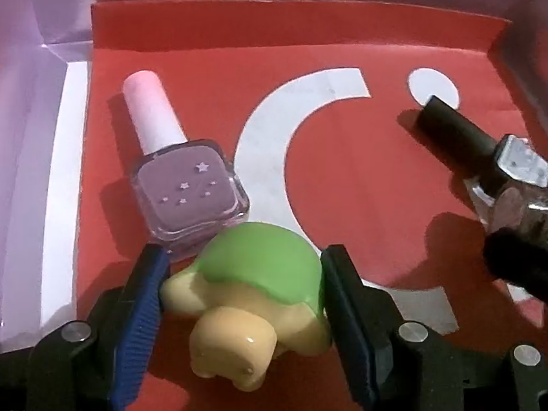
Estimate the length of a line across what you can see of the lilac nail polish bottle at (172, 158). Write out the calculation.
Real size ~ 3.1 cm
Edge pixels: (130, 180), (209, 140)
Size in pixels = sqrt((209 - 130)**2 + (180 - 140)**2) = 89 px
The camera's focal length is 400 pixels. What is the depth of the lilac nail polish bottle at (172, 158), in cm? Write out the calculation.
Distance = focal length * real size / size in pixels = 400 * 3.1 / 89 = 13.9 cm
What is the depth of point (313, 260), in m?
0.106
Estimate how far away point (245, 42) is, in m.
0.199
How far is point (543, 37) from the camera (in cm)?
20.2
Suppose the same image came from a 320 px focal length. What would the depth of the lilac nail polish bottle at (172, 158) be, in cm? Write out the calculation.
Distance = focal length * real size / size in pixels = 320 * 3.1 / 89 = 11.1 cm
